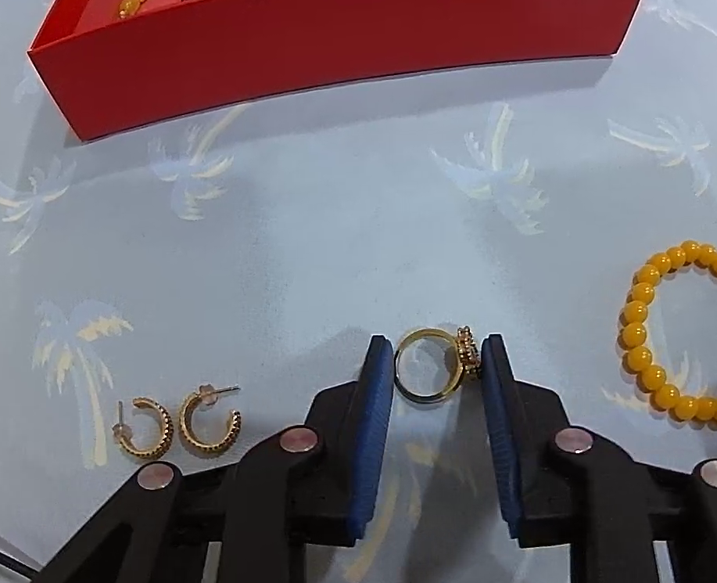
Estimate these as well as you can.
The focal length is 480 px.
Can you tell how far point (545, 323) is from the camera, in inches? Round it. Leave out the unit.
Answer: 5
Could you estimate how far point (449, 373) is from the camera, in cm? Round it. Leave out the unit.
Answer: 13
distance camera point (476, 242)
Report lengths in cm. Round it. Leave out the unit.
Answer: 14
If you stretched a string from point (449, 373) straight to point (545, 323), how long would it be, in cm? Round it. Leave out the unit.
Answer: 3
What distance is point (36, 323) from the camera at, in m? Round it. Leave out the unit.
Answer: 0.14
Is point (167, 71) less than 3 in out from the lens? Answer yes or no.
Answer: no
